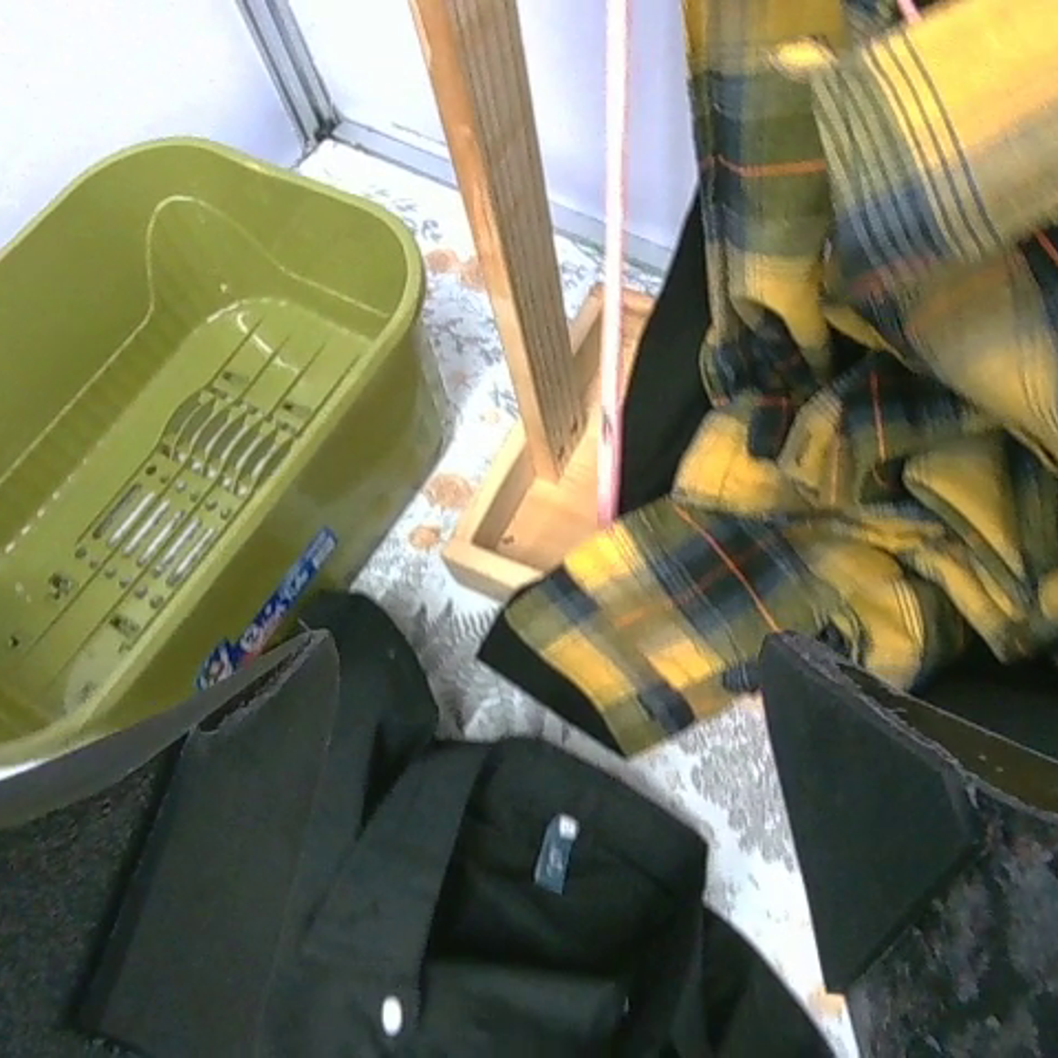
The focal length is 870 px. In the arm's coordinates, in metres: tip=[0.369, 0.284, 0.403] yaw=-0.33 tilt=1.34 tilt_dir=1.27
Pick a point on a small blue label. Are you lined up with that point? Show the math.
Small blue label: pixel (552, 865)
Where the gripper would land if lowered vertically: (638, 870)
Offset right in the picture: about -0.046 m
Offset up in the picture: about 0.001 m
Picture right, in the arm's axes = (cos(yaw), sin(yaw)) = (cos(-0.33), sin(-0.33)) = (0.946, -0.324)
Picture up, in the arm's axes = (-sin(yaw), cos(yaw)) = (0.324, 0.946)
Move = offset right * picture right + offset up * picture up = -0.046 * (0.946, -0.324) + 0.001 * (0.324, 0.946) = (-0.043, 0.016) m
New position = tip + move = (0.369, 0.284) + (-0.043, 0.016) = (0.326, 0.300) m
Distance to move = sqrt((-0.043)^2 + 0.016^2) = 0.046 m
Lined up (within 0.02 m)? 0.046 >= 0.02, so no
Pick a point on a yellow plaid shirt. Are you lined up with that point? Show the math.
Yellow plaid shirt: pixel (992, 192)
Where the gripper would land if lowered vertically: (638, 870)
Offset right in the picture: about 0.096 m
Offset up in the picture: about 0.099 m
Picture right, in the arm's axes = (cos(yaw), sin(yaw)) = (cos(-0.33), sin(-0.33)) = (0.946, -0.324)
Picture up, in the arm's axes = (-sin(yaw), cos(yaw)) = (0.324, 0.946)
Move = offset right * picture right + offset up * picture up = 0.096 * (0.946, -0.324) + 0.099 * (0.324, 0.946) = (0.123, 0.063) m
New position = tip + move = (0.369, 0.284) + (0.123, 0.063) = (0.492, 0.347) m
Distance to move = sqrt(0.123^2 + 0.063^2) = 0.138 m
Lined up (within 0.02 m)? 0.138 >= 0.02, so no
